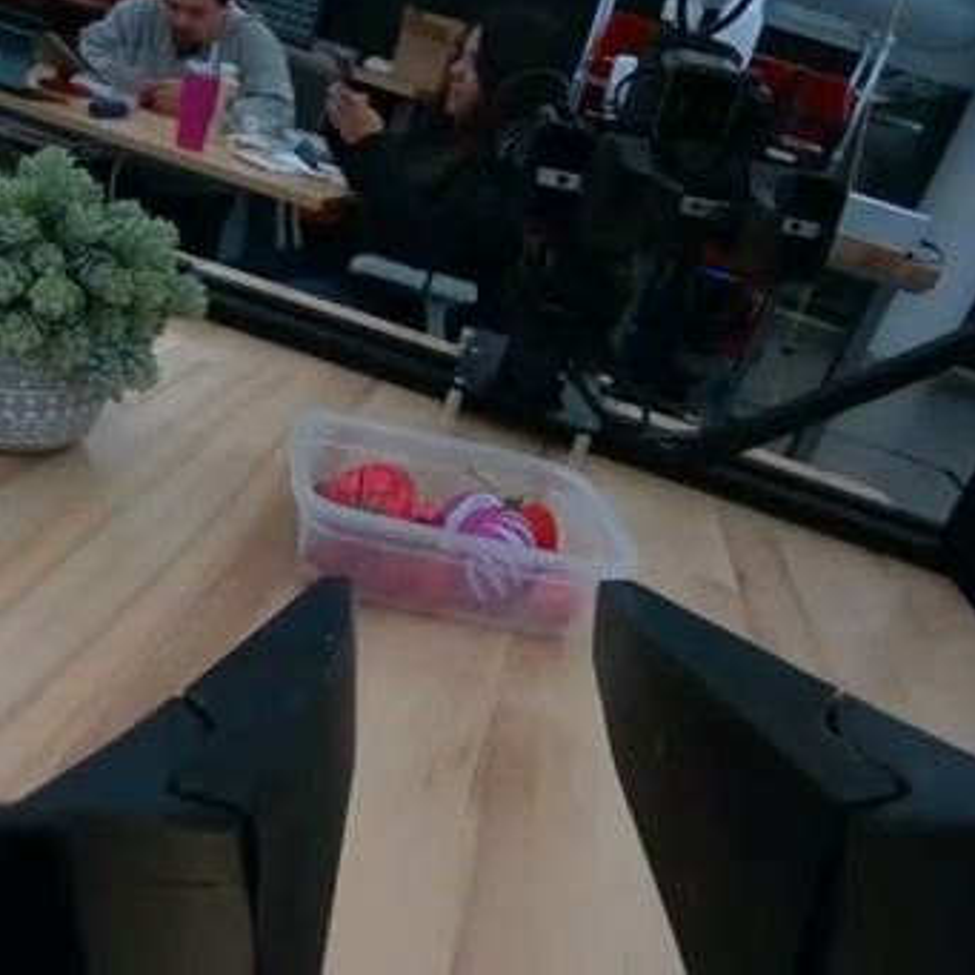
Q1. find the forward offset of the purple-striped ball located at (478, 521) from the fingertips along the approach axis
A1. The forward distance from the fingertips along the tool axis to the purple-striped ball located at (478, 521) is 0.329 m.

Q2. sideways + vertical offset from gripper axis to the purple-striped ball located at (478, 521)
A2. Aligning the claw with the purple-striped ball located at (478, 521) in the gripper's frame takes 0.031 m to the right and 0.126 m down.

